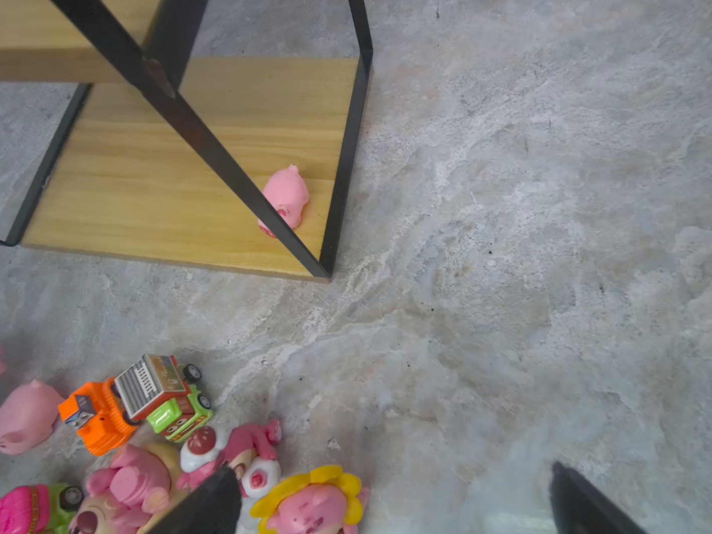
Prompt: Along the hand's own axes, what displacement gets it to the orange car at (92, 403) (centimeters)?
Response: It's 20.3 centimeters left, 7.8 centimeters down and 11.3 centimeters forward in the gripper's frame.

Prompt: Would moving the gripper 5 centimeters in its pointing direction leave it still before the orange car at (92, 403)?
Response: yes

